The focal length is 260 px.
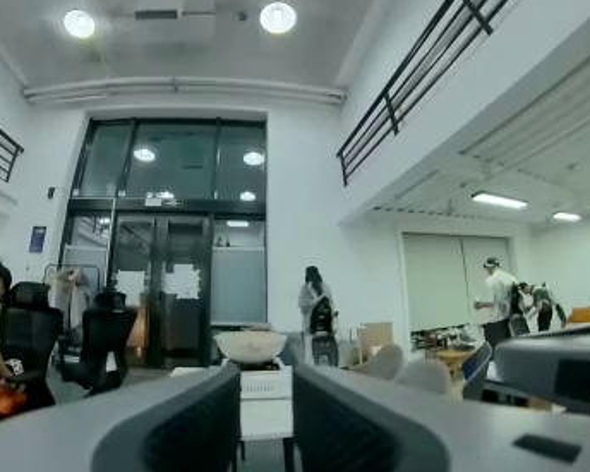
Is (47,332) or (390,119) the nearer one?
(47,332)

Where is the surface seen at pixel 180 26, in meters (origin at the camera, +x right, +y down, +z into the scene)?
(-1.651, -3.213, 3.079)

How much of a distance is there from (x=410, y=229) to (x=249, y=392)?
4.353 metres

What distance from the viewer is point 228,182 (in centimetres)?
425.3

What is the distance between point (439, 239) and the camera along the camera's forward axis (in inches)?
182.33

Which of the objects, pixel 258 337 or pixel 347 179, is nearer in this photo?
pixel 258 337

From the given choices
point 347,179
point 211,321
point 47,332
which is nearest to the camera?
point 47,332

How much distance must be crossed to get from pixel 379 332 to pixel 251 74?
490.8cm

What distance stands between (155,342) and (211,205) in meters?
2.299

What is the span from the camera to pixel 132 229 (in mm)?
3651

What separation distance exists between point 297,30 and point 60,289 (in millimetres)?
5480

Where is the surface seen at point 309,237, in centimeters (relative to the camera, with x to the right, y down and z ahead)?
(22.7, 2.6, 401.1)

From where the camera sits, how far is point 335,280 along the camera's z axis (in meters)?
3.923

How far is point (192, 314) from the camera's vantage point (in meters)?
3.560

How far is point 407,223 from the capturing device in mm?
4455

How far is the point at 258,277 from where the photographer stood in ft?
12.922

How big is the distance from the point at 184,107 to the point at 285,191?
236.4cm

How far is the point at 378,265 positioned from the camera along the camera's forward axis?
4.138m

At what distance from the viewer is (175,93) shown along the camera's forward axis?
156.89 inches

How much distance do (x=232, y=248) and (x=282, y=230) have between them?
82.8cm

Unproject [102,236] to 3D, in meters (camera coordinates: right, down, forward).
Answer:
(-3.110, -0.009, 3.536)

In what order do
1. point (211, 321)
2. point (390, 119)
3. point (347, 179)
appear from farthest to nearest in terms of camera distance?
1. point (347, 179)
2. point (211, 321)
3. point (390, 119)

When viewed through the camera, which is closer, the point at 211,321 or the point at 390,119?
the point at 390,119
